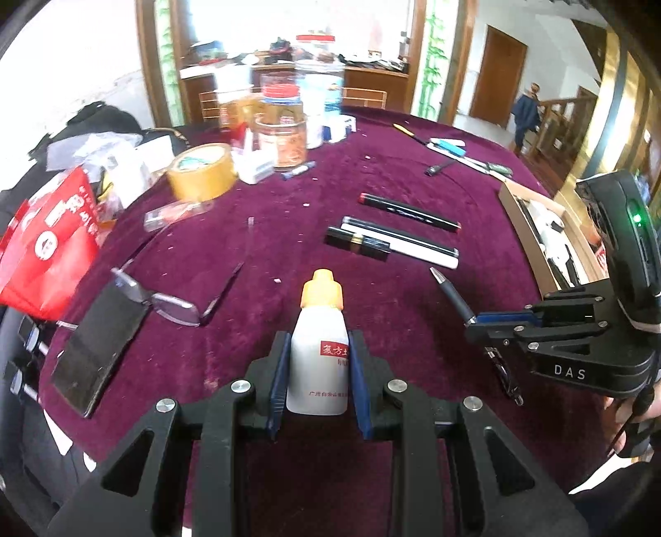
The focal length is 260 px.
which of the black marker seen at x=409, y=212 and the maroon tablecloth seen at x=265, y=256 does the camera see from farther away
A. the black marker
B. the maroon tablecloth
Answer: A
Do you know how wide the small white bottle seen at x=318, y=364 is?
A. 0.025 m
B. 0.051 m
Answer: A
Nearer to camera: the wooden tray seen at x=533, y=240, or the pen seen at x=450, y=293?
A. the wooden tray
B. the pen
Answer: B
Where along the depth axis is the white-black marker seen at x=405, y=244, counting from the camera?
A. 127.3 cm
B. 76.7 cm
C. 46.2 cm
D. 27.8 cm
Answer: D
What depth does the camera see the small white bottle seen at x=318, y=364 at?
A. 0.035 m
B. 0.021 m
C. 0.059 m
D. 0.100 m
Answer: D
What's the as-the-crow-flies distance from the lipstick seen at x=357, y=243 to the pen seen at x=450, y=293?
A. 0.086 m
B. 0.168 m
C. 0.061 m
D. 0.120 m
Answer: D
